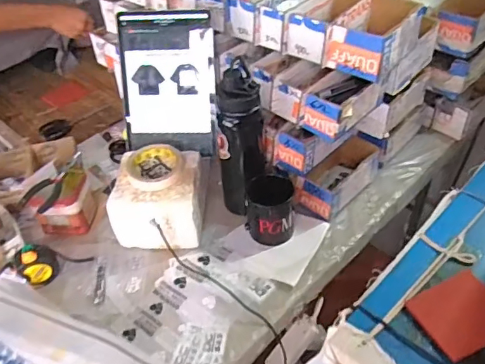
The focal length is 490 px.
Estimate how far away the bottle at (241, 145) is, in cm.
80.3
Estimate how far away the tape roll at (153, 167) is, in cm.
82.0
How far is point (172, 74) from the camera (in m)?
0.83
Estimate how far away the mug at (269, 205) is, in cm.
82.5
